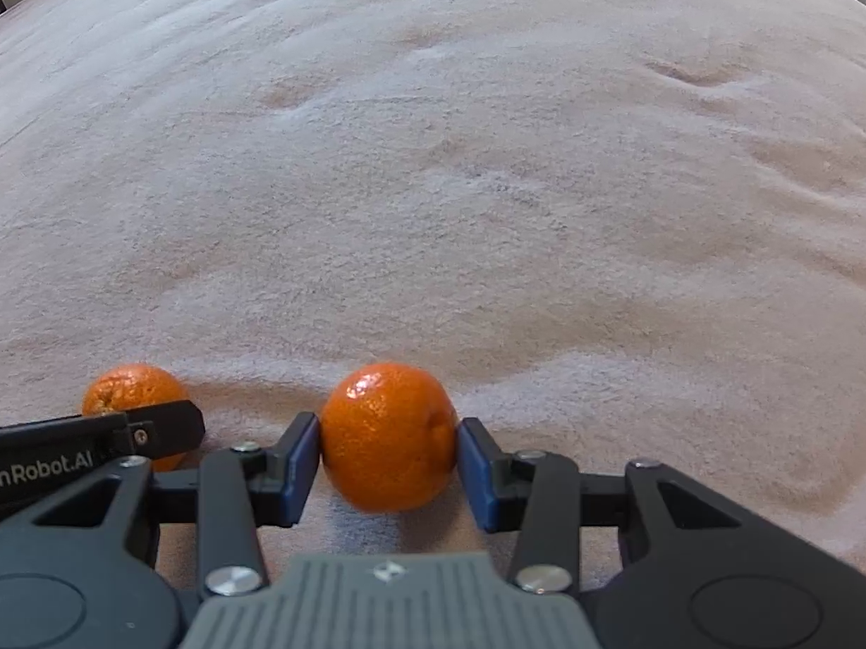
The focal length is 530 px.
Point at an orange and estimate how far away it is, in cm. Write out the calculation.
Location: (388, 421)
Edges: (385, 362), (392, 511)
Span in pixels = √((392 - 385)² + (511 - 362)²) = 149 px
Actual span ≈ 4.0 cm
Distance = focal length · actual span / span in pixels = 530 · 4.0 / 149 = 14.2 cm
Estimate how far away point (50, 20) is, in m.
0.70
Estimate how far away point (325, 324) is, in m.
0.22
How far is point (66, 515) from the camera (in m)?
0.07
